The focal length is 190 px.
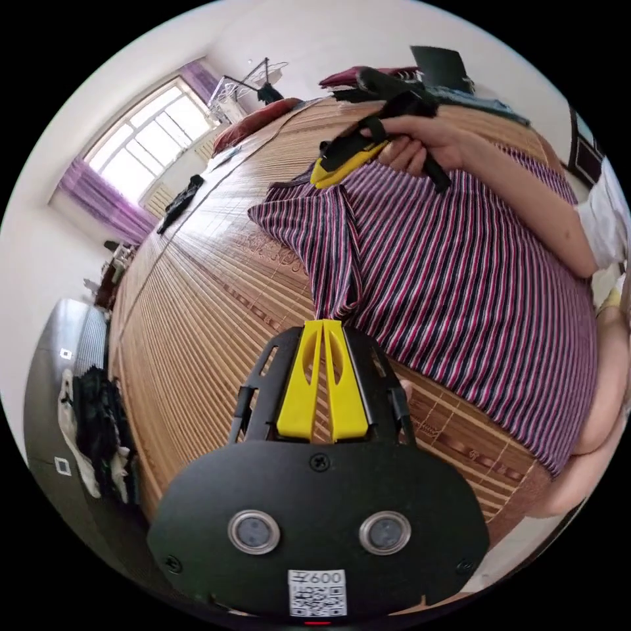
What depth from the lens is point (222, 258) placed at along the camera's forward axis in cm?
36.9

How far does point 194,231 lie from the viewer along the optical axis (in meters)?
0.512

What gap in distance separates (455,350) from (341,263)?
0.169 meters

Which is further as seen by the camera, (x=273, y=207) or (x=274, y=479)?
(x=273, y=207)

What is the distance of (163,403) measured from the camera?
0.298 meters

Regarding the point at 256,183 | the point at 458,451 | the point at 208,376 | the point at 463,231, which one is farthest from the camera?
the point at 256,183

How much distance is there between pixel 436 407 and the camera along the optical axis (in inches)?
6.06

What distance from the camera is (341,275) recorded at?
0.223 meters

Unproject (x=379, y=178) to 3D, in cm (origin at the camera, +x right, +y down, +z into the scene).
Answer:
(11.2, -26.7, 27.6)

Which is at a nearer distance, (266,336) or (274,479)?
(274,479)

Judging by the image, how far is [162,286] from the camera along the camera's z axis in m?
0.475

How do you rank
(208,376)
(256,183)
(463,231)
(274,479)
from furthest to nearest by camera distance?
(256,183), (208,376), (463,231), (274,479)

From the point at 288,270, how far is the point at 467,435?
0.320m

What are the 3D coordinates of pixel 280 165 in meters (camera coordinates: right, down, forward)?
(-0.122, -0.487, 0.452)

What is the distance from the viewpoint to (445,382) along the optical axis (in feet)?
0.497

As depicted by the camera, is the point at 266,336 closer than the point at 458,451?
No

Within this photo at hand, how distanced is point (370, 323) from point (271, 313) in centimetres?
14.4

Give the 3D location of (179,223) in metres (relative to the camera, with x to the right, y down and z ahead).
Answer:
(-0.671, -0.466, 0.660)

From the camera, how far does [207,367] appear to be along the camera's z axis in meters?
0.279

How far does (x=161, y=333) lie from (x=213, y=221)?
1.194 ft

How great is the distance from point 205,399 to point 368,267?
0.326 m

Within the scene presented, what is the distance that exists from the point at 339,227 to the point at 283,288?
12.5 centimetres

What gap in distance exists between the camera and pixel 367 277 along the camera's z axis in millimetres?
220
